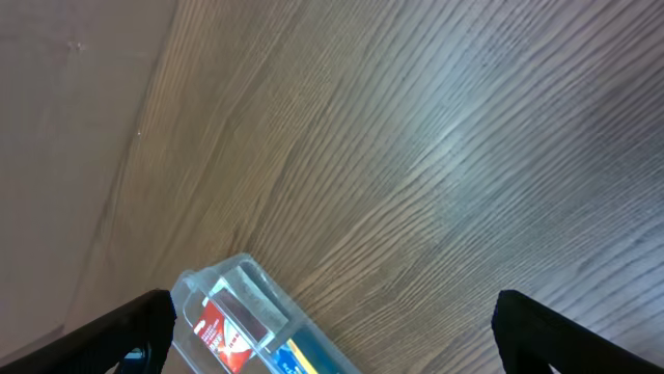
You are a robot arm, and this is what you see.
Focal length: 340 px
the container at pixel x=243, y=323 side relative to gripper (left/right)	Left.
fingertips to the container at pixel x=243, y=323 along approach axis	24.5 centimetres.
the container at pixel x=243, y=323 height off gripper centerline, wrist view	26.8 centimetres down.
